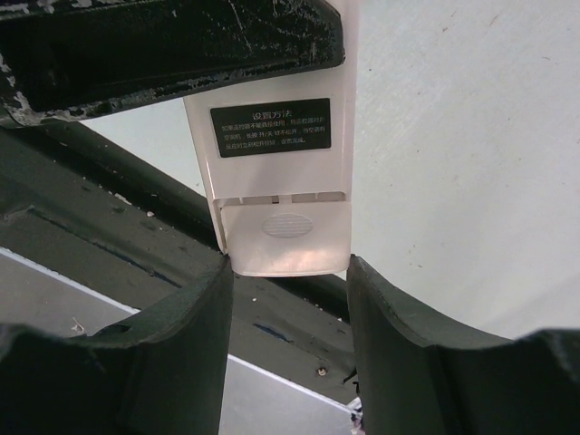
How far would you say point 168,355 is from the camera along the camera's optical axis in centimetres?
6.7

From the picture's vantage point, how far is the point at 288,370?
41.4 cm

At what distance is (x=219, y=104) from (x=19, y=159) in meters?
0.263

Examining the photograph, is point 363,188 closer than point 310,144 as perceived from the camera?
No

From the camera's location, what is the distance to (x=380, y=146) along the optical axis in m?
0.268

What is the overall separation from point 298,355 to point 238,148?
335mm

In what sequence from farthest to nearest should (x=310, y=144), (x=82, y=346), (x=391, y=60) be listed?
(x=391, y=60) → (x=310, y=144) → (x=82, y=346)

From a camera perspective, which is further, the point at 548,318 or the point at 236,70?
the point at 548,318

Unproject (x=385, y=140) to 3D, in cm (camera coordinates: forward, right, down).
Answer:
(26.5, 6.9, -5.9)

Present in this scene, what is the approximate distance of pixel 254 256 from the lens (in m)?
0.139

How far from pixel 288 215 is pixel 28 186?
10.85 inches

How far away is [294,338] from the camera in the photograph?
1.261ft

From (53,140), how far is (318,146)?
265mm

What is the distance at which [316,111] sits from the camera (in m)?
0.110

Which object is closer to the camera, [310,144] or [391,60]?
[310,144]

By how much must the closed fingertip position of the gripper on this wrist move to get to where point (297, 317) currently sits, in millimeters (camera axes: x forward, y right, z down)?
(218, 5, 84)

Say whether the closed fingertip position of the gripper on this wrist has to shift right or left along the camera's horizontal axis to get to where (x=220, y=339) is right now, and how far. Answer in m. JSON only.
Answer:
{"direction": "left", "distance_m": 0.022}

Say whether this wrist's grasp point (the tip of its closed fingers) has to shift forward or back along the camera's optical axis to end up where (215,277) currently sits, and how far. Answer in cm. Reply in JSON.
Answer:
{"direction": "back", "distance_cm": 3.7}

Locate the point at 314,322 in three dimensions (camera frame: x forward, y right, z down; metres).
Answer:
(0.371, 0.022, 0.107)

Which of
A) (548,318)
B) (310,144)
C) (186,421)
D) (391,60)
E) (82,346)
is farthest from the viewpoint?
(548,318)

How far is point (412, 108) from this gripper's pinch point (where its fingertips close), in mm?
165

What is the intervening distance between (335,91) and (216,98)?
0.119ft

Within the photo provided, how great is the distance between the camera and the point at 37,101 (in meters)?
0.089

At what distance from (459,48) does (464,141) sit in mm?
66

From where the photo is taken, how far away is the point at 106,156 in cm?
28.9

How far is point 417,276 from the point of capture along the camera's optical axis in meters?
0.337

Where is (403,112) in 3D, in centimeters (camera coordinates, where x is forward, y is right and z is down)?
(25.3, 7.9, -7.7)
